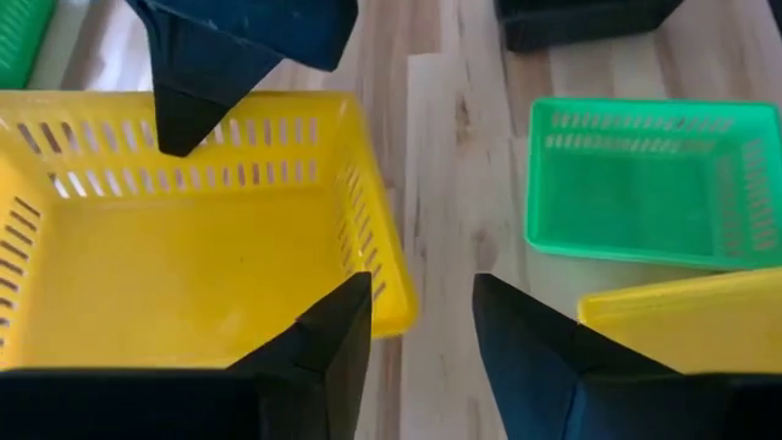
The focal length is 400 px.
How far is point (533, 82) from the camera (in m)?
0.361
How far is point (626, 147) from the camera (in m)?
0.311
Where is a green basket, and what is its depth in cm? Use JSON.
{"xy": [655, 171], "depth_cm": 30.9}
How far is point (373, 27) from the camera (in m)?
0.418
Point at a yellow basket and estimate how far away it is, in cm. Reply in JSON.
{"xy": [701, 323], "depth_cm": 26.9}
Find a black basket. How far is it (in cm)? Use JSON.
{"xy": [541, 23], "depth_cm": 33.9}
